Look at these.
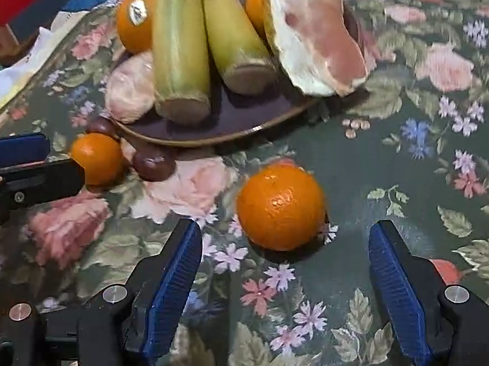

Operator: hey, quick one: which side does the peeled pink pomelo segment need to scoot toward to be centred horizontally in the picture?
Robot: Left.
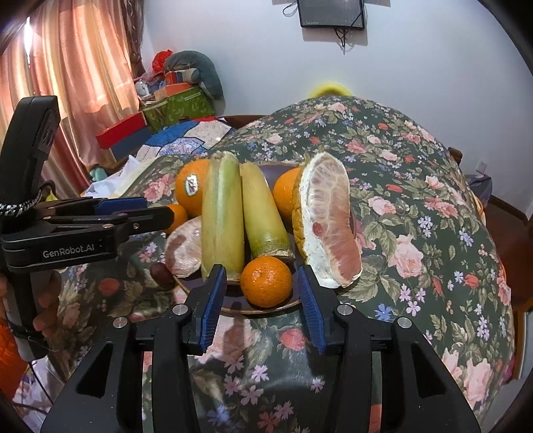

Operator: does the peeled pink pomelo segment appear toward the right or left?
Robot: Left.
